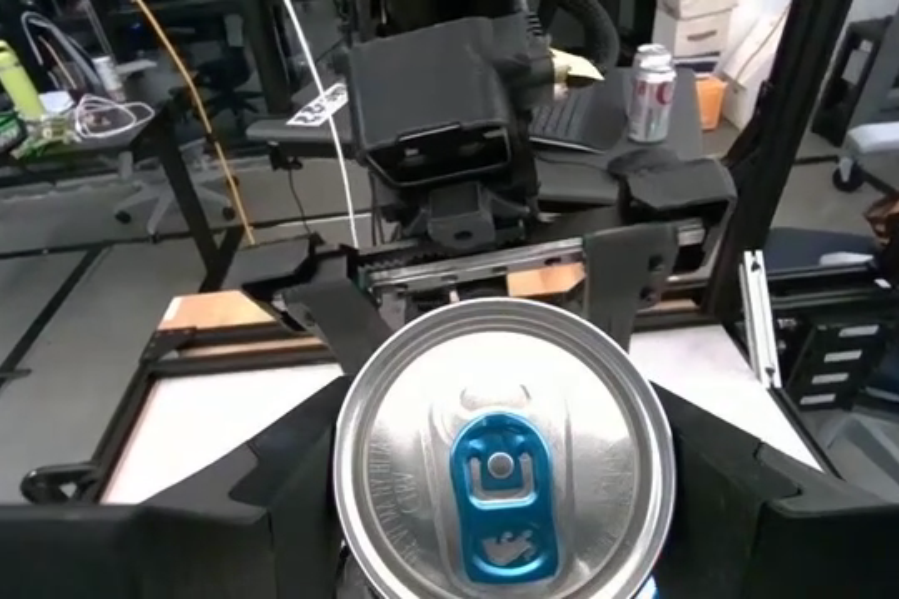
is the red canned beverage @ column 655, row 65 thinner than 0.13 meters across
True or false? true
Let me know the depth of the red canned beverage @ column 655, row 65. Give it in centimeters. I'd say 85.8 centimeters.
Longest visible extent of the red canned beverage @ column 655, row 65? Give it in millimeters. 160 millimeters or so.
